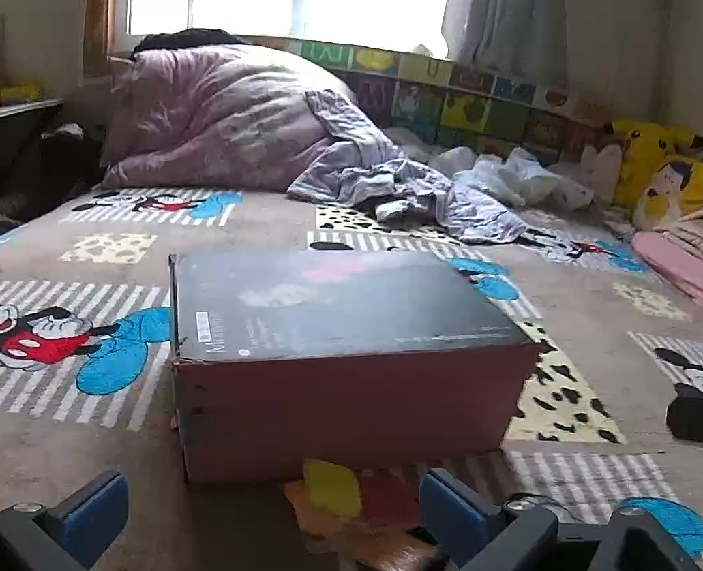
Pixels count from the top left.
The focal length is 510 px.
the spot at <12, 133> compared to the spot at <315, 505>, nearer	The spot at <315, 505>
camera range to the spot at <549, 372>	570 millimeters
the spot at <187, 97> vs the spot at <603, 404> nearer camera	The spot at <603, 404>
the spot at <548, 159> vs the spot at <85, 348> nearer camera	The spot at <85, 348>
